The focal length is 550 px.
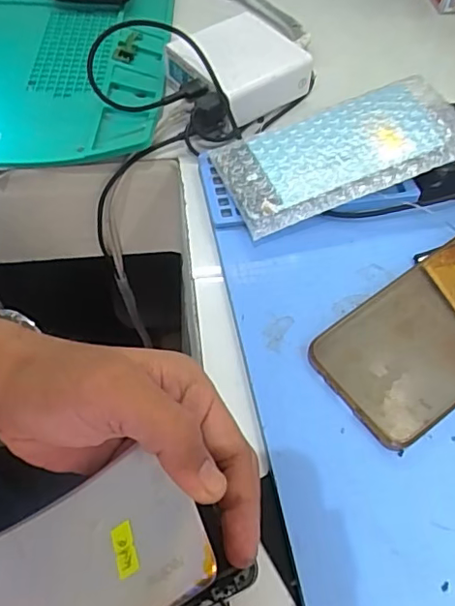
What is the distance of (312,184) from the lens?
36.7cm

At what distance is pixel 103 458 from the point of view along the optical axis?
11.13 inches

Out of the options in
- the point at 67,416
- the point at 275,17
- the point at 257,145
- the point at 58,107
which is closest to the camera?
the point at 67,416

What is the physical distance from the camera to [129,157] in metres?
0.407

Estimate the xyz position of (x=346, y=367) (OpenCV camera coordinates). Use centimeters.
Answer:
(6.8, 3.7, 31.9)

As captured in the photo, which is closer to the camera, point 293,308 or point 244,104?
point 293,308

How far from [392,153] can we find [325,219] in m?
0.063

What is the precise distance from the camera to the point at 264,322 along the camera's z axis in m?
0.341

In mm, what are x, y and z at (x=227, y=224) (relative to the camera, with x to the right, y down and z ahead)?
(0, -54, 376)

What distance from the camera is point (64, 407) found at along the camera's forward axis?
0.738ft

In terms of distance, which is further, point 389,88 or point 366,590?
point 389,88

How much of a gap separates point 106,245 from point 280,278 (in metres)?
0.195

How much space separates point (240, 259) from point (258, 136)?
9.7cm

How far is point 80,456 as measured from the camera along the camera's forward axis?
0.922ft

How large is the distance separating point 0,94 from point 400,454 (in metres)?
0.410

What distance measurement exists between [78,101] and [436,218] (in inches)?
11.68

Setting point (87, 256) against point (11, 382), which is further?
point (87, 256)

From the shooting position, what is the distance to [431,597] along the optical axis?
0.876ft

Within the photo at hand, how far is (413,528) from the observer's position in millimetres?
283

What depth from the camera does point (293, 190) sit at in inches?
14.44

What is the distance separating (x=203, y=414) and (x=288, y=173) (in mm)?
185

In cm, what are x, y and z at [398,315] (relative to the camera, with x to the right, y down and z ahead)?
(10.6, 0.7, 34.0)

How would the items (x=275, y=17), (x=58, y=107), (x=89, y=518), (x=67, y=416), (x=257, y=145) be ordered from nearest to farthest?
(x=67, y=416) → (x=89, y=518) → (x=257, y=145) → (x=58, y=107) → (x=275, y=17)
